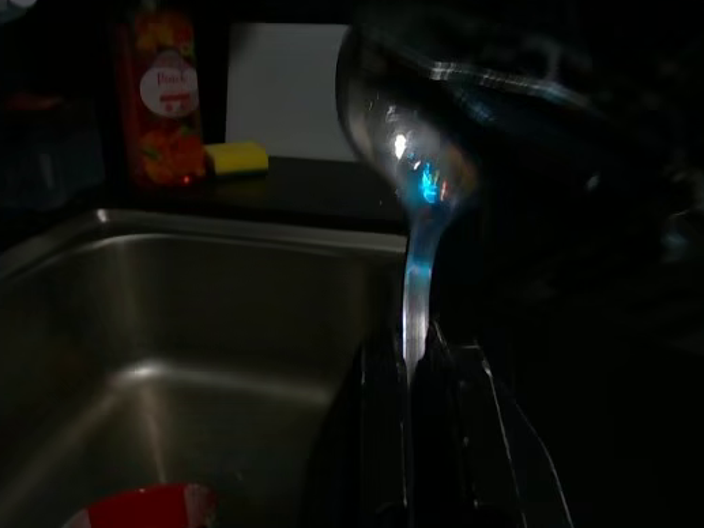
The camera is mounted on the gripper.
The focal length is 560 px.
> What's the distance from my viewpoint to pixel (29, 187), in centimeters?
About 56.7 centimeters from the camera.
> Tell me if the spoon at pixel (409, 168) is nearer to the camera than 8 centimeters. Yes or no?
No.
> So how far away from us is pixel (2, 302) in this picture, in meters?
Maybe 0.482 meters.
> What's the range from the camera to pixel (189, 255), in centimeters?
Looks like 60.3 centimeters.
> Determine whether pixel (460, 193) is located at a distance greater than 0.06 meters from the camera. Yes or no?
Yes.
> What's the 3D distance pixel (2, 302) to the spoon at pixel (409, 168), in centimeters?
They're about 49.1 centimeters apart.
